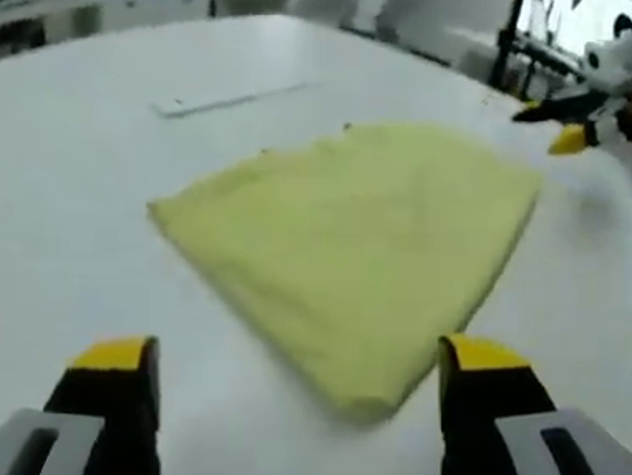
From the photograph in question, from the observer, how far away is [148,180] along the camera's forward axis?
26.4 cm

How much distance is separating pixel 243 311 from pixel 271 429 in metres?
0.07

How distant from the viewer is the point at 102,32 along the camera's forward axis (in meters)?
1.56

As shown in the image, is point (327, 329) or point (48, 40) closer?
point (327, 329)

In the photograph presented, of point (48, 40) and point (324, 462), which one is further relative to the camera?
point (48, 40)

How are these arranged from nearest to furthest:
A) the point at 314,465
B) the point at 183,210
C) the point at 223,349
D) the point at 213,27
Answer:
1. the point at 314,465
2. the point at 223,349
3. the point at 183,210
4. the point at 213,27

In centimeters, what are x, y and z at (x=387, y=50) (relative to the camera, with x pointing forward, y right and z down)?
(82.3, 19.5, -48.4)

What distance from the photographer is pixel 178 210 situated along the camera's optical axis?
238mm

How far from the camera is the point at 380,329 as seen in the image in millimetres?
196

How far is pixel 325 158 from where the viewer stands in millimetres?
324

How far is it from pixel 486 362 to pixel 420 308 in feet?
0.40

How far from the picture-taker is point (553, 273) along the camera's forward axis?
0.840 ft

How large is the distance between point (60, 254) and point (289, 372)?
6.49 inches

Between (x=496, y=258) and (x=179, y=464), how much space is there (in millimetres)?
258

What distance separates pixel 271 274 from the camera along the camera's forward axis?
0.692 ft

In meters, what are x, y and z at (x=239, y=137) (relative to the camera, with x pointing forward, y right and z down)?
(0.341, -0.077, -0.101)

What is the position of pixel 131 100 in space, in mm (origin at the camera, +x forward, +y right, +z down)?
(375, -232, -167)

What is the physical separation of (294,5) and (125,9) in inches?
48.45

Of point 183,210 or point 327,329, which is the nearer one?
point 327,329

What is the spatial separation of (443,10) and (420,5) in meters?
0.35

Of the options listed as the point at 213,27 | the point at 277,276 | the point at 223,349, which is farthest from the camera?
the point at 213,27

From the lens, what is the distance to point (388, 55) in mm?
773

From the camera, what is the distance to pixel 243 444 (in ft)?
0.45
